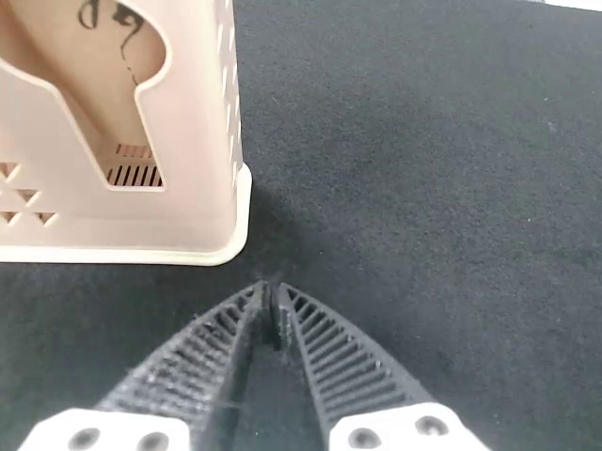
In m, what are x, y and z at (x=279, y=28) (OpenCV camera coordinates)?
(-0.012, -0.143, 0.322)

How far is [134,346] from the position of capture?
18.3 centimetres

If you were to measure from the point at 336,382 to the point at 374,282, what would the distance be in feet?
0.39

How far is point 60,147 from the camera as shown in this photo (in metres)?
0.14

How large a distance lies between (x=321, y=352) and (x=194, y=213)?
100mm

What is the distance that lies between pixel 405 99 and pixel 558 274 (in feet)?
0.46

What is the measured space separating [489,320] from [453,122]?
0.13 metres

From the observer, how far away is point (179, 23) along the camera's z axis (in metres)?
0.11

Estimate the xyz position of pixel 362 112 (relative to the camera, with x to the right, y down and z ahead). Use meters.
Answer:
(0.043, -0.069, 0.274)

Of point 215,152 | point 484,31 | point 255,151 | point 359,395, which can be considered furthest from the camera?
point 484,31

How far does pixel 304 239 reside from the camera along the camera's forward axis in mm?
219

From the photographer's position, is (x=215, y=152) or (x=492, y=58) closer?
(x=215, y=152)

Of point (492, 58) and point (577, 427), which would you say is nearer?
point (577, 427)

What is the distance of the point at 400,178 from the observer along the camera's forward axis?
9.59 inches

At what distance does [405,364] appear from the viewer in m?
0.18

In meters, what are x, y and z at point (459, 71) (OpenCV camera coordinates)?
(0.115, -0.104, 0.301)

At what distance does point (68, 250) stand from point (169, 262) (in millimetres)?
46

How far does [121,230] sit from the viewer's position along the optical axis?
0.19 meters

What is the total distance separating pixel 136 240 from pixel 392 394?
0.464 ft

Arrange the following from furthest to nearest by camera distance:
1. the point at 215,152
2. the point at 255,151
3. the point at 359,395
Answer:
the point at 255,151, the point at 215,152, the point at 359,395

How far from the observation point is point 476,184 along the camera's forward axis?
9.57 inches

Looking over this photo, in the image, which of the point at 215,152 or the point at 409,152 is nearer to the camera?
the point at 215,152

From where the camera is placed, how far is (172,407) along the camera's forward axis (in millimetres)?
83
